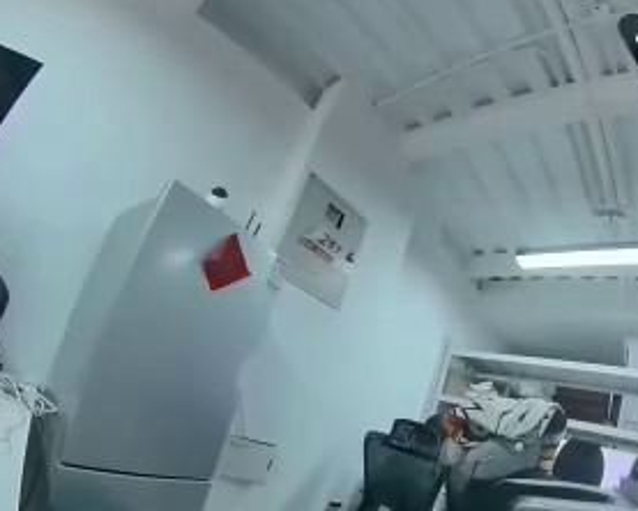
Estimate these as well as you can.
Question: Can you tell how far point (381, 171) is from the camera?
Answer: About 2.23 m

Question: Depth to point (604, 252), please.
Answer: About 1.93 m

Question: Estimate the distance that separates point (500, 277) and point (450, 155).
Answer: About 1.42 m

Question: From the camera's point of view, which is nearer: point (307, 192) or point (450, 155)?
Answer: Point (307, 192)

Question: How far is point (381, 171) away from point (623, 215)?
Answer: About 1.61 m

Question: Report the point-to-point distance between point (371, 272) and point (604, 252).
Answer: About 1.56 m

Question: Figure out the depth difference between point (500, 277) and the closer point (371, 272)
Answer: About 0.97 m

